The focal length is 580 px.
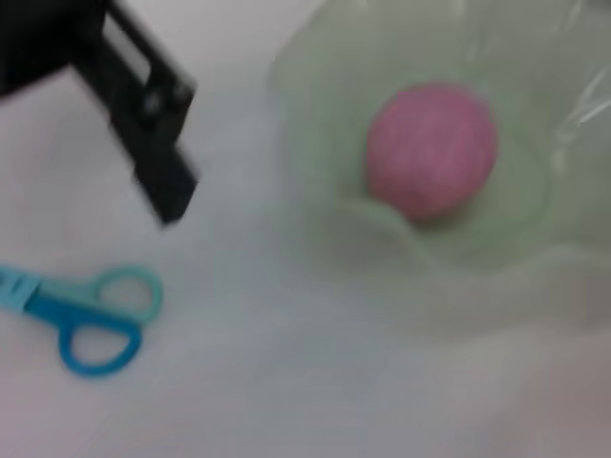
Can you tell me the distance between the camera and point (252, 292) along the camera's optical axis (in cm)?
27.5

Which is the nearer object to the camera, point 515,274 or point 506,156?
point 515,274

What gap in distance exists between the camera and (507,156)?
33.4 cm

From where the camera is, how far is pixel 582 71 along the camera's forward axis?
0.332 metres

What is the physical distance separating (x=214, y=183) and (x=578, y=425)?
0.683ft

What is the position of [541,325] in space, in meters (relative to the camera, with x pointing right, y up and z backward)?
(0.107, -0.044, -0.271)

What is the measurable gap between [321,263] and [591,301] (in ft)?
0.429

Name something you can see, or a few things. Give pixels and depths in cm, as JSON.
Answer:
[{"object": "green fruit plate", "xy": [515, 239], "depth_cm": 29.9}, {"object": "pink peach", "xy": [431, 149], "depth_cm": 26.1}, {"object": "blue scissors", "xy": [92, 321], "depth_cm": 25.8}]

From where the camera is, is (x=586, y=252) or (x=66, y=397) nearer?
(x=66, y=397)

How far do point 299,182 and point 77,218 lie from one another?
11.6 centimetres

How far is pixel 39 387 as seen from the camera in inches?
9.56

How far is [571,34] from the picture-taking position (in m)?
0.334

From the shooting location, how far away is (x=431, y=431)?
0.784 ft

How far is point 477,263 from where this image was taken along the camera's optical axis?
0.951ft

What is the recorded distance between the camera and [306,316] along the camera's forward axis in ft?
0.880

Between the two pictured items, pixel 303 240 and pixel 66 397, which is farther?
pixel 303 240

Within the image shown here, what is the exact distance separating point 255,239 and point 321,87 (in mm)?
88

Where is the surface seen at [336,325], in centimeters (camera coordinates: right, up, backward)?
(1.1, -4.4, -26.6)
